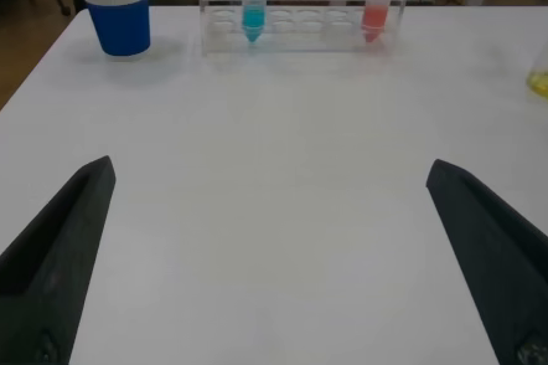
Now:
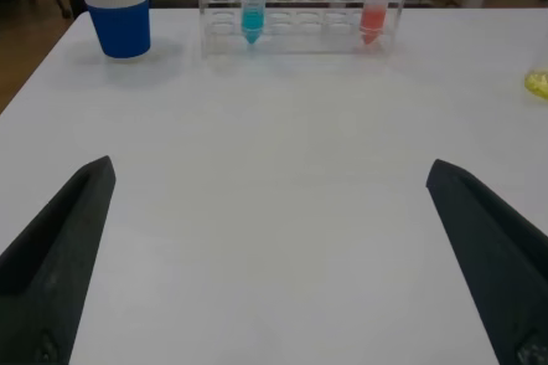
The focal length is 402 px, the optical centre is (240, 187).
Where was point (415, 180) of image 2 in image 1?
[415, 181]
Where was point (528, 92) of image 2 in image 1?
[531, 91]
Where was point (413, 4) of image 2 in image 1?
[414, 2]
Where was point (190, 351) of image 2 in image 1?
[190, 353]
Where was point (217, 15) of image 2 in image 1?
[218, 13]
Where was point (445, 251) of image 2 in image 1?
[448, 251]
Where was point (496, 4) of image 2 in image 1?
[498, 2]
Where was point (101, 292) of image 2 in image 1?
[100, 292]
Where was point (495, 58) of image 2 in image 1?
[497, 57]
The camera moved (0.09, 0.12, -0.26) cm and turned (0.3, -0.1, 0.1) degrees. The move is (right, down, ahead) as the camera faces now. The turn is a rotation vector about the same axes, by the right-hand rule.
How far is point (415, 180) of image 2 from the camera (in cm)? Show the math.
Same point in image 1: (415, 181)
Lens distortion: small
Corrected for the turn = (415, 181) rotated by (-0.3, 0.1, -0.1) degrees = (416, 183)
Shift in y = 183 − 180 = 3 px, too small to triangulate
Depth by eye ≈ 33.4 cm
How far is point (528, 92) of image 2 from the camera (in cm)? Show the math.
Same point in image 1: (531, 91)
Lens distortion: small
Corrected for the turn = (531, 91) rotated by (-0.3, 0.1, -0.1) degrees = (532, 93)
Shift in x = 532 − 528 = 4 px, too small to triangulate
Depth by eye ≈ 44.0 cm
